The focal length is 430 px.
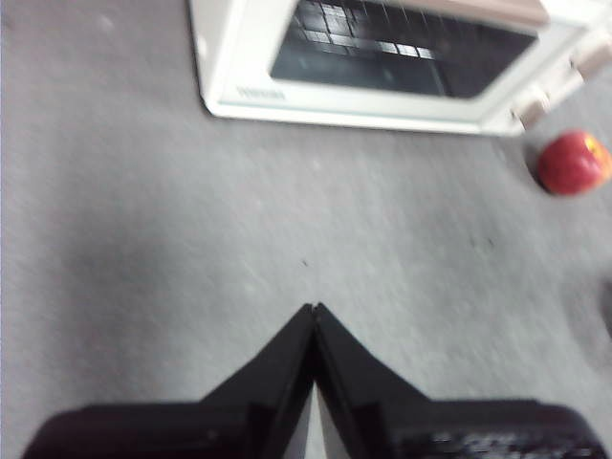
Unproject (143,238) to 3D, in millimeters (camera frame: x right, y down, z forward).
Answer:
(-129, 6, 333)

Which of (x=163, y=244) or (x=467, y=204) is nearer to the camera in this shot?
(x=163, y=244)

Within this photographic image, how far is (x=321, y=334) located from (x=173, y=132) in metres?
0.32

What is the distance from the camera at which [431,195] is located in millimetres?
465

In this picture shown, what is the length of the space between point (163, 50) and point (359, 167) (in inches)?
8.65

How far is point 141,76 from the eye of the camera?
0.40 meters

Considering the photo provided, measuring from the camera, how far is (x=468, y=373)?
1.263 ft

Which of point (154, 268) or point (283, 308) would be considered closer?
point (154, 268)

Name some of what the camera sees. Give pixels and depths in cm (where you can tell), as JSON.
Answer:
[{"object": "apple", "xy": [573, 163], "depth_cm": 49.6}, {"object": "oven", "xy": [382, 57]}]

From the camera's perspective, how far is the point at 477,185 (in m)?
0.50

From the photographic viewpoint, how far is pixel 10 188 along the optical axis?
313 mm

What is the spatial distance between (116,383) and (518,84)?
0.43m

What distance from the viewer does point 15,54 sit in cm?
35.9

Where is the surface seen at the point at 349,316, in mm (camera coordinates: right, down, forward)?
(30, 73, 366)

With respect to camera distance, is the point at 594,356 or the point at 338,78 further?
the point at 594,356

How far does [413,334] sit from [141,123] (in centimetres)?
29.8

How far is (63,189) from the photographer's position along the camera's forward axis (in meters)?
0.33

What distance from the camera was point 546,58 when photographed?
39.5cm
